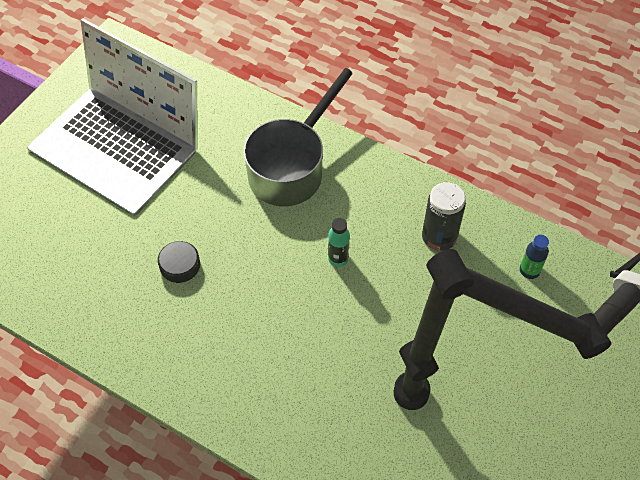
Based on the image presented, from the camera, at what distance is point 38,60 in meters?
3.35

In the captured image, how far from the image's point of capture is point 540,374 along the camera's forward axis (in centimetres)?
174.0

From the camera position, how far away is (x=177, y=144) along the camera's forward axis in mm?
2025

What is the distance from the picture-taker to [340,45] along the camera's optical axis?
11.116 feet

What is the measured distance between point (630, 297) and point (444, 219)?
410 millimetres

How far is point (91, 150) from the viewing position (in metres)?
2.02

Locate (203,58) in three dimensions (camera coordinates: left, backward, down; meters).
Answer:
(0.436, -3.353, -0.680)

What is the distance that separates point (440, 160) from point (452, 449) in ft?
5.23

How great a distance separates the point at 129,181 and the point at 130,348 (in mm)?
400

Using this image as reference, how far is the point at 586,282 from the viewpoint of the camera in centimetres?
184.9

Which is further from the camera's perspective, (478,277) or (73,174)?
(73,174)

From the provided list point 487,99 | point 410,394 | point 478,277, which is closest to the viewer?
point 478,277

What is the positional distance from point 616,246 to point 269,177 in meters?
1.43

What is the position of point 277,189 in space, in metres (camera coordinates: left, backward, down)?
(0.090, -1.894, -0.107)

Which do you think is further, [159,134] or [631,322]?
[159,134]

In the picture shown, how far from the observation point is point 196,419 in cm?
169.1

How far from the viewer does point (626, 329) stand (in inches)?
70.54
